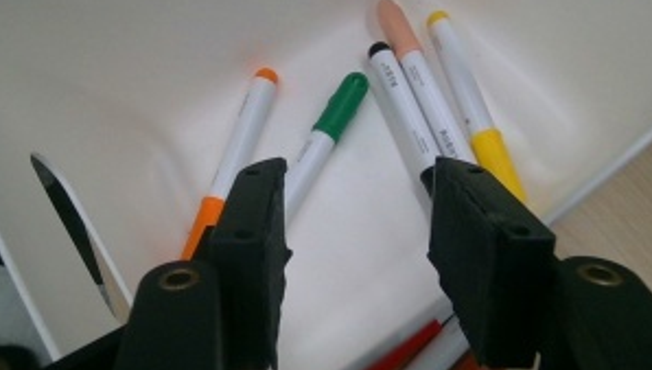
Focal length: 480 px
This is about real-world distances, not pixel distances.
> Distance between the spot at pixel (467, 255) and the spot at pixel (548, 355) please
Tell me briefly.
Roughly 0.019 meters in a straight line.
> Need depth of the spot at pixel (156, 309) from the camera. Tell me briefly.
Somewhere near 0.063 meters.
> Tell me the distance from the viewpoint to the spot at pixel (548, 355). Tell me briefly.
Somewhere near 0.073 meters.
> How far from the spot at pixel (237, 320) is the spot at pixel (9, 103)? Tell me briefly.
0.156 meters
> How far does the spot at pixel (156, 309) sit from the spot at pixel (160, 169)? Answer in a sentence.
The distance is about 0.224 meters.
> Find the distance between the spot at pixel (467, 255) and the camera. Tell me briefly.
0.084 meters, roughly.
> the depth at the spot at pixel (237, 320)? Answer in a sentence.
The depth is 0.076 meters.
